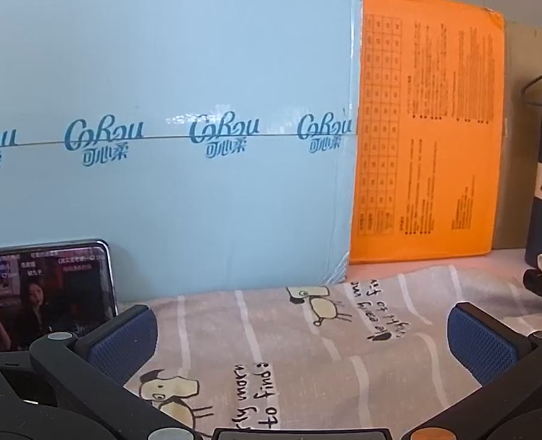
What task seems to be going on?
The open gripper seems to be moving over a printed cloth, perhaps to grasp or handle it.

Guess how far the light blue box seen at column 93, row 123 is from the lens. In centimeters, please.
~27.2 cm

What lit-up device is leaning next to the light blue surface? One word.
Phone

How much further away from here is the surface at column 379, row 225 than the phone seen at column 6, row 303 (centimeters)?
~20.3 cm

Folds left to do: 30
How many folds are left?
30 folds

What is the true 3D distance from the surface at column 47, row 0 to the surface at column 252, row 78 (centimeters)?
~15.9 cm

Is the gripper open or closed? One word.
Open

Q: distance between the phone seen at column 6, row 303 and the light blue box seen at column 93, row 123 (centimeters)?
~13.0 cm

